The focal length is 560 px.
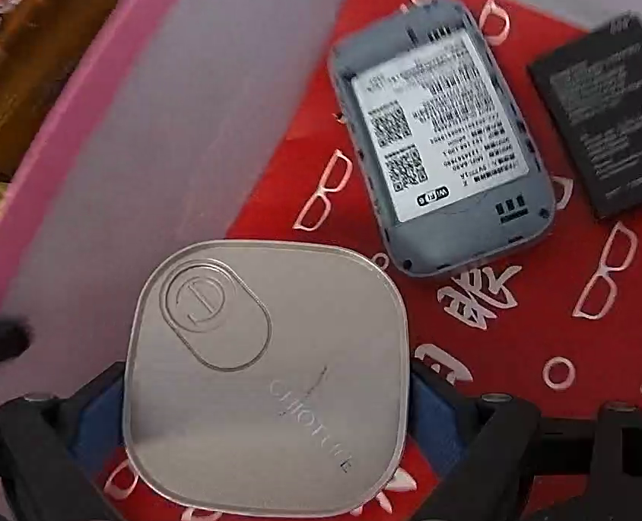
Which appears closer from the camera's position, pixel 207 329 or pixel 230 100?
pixel 207 329

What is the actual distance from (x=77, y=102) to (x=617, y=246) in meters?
0.165

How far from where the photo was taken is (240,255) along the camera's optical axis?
128mm

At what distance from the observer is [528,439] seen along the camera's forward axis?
81 mm

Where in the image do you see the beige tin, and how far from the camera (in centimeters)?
(267, 379), 11.8 centimeters

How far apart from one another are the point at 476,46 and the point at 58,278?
161mm

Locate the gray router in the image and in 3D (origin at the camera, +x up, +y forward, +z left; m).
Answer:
(442, 144), at (0.038, 0.182, -0.040)

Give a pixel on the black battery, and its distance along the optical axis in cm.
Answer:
[624, 117], 16.4 cm

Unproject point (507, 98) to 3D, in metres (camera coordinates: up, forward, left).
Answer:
(0.053, 0.177, -0.063)

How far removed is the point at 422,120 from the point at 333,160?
4.1 centimetres

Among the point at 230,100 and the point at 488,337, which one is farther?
the point at 230,100

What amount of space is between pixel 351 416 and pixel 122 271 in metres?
0.107

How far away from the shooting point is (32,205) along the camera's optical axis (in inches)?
5.72

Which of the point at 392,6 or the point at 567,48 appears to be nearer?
the point at 567,48

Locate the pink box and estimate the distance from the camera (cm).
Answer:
(138, 37), 15.0 cm

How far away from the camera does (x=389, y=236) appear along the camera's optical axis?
0.182 m

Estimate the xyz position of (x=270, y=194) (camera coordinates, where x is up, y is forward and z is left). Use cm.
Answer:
(2.6, 22.1, 2.0)

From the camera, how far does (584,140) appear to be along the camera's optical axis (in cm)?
16.7

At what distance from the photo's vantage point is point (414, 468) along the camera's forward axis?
0.163m

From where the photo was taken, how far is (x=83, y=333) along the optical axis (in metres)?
0.183

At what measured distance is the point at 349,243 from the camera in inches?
7.90
